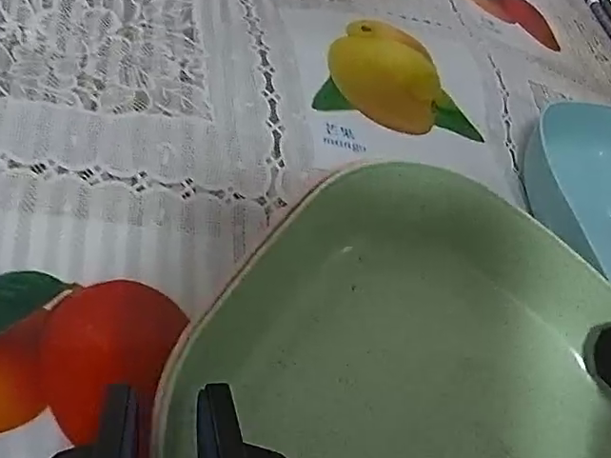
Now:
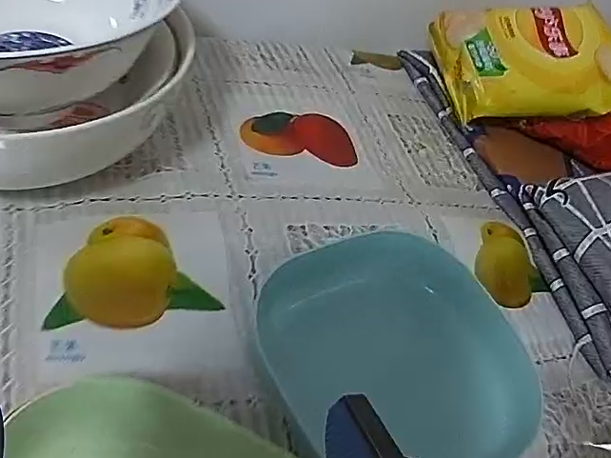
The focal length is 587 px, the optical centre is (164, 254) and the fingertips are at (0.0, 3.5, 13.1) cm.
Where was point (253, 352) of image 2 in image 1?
[520, 190]
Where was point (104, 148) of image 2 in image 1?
out of view
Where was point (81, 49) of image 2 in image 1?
out of view
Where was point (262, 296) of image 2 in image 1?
[526, 135]
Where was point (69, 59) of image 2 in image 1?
out of view
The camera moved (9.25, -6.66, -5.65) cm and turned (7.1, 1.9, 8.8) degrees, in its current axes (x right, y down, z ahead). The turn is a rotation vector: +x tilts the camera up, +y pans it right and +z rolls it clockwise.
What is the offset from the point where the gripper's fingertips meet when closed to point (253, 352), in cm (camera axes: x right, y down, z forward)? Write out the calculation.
In image 1: (520, 190)
Lens distortion: too large to triangulate
Depth ≈ 27.2 cm
Right of the camera = (x - centre x) * depth / focal length = (253 - 164) * 27.2 / 587 = 4.1 cm
Down from the camera = (y - centre y) * depth / focal length = (352 - 254) * 27.2 / 587 = 4.5 cm
From the fingertips = (right, down, depth) - fingertips = (4.1, 4.5, 27.2) - (0.0, 3.5, 13.1) = (4.1, 1.0, 14.1) cm
Between the fingers? no
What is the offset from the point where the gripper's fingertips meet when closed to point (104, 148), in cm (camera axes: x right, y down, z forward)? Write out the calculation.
In image 1: out of view, so can't triangulate
Depth ≈ 27.6 cm
Right of the camera = (x - centre x) * depth / focal length = (104 - 164) * 27.6 / 587 = -2.8 cm
Down from the camera = (y - centre y) * depth / focal length = (148 - 254) * 27.6 / 587 = -5.0 cm
From the fingertips = (right, down, depth) - fingertips = (-2.8, -5.0, 27.6) - (0.0, 3.5, 13.1) = (-2.8, -8.5, 14.5) cm
Between the fingers? no
